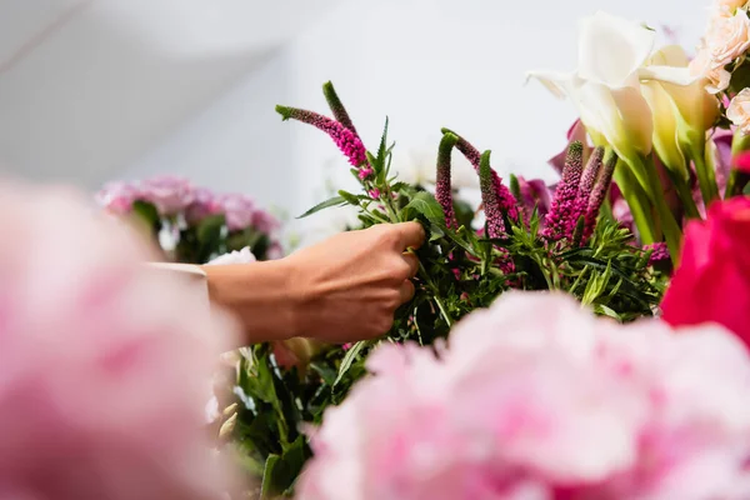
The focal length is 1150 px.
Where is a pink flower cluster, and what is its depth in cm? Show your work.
Pixel: (188, 203)
Opposite edges: (99, 191), (278, 221)
Span in pixels = √((278 - 99)² + (221 - 191)²) = 181 px
Real span ≈ 26.1 cm
Depth = focal length · real span / span in pixels = 1150 · 26.1 / 181 = 165.8 cm
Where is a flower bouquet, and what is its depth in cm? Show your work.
Pixel: (194, 219)
Opposite edges: (96, 196), (279, 241)
Span in pixels = √((279 - 96)² + (241 - 196)²) = 188 px
Real span ≈ 26.8 cm
Depth = focal length · real span / span in pixels = 1150 · 26.8 / 188 = 163.9 cm
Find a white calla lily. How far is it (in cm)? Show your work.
Pixel: (614, 83)
Opposite edges: (600, 11), (626, 158)
Span in pixels = √((626 - 600)² + (158 - 11)²) = 149 px
Real span ≈ 11.8 cm
Depth = focal length · real span / span in pixels = 1150 · 11.8 / 149 = 91.1 cm
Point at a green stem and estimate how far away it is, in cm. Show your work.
Pixel: (664, 210)
Opposite edges: (646, 156), (675, 266)
Span in pixels = √((675 - 646)² + (266 - 156)²) = 114 px
Real span ≈ 9.5 cm
Depth = focal length · real span / span in pixels = 1150 · 9.5 / 114 = 95.8 cm
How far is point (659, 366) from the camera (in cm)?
54.3
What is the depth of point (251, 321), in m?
0.850
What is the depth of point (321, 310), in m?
0.876
